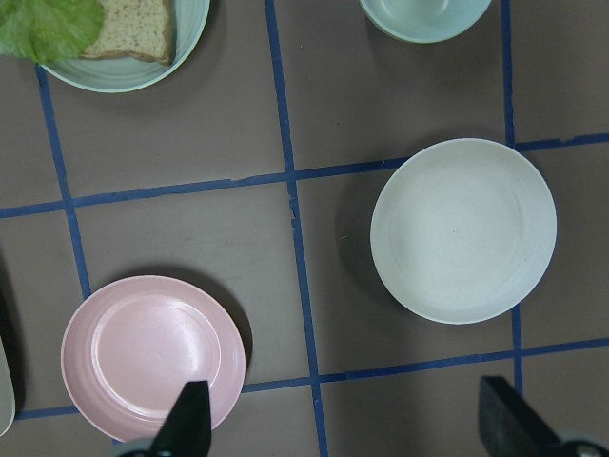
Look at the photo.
<question>Let's figure out how wide the white plate located at (x=463, y=228) is. In cm, please.</question>
<answer>Approximately 19.9 centimetres</answer>
